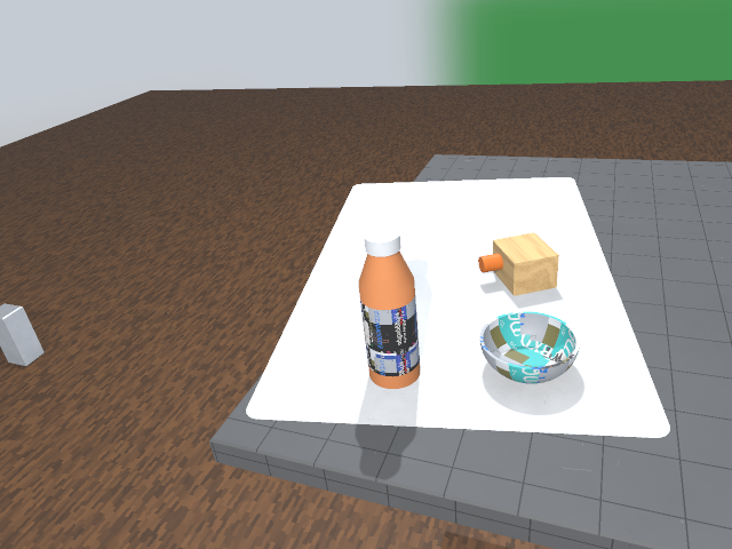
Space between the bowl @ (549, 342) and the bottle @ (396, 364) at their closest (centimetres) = 6
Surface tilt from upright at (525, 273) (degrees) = 0
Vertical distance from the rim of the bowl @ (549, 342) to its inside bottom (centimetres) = 3
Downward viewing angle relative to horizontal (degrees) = 30
